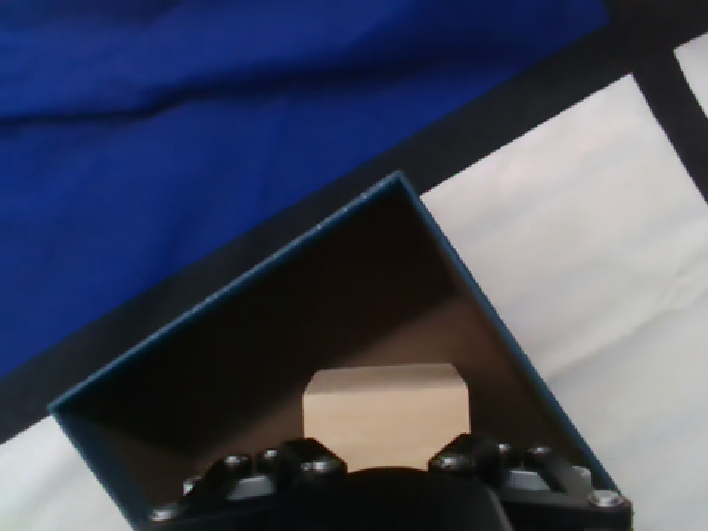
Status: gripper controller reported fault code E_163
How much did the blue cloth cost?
Can't tell from the photo

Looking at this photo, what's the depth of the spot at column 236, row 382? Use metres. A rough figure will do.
0.30

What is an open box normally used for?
Holding or storing things

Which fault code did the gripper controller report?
The gripper controller reported fault code E_163.

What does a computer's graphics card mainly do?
It produces the images that are shown on the screen.

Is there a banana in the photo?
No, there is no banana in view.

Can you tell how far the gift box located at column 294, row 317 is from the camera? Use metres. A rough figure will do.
0.30

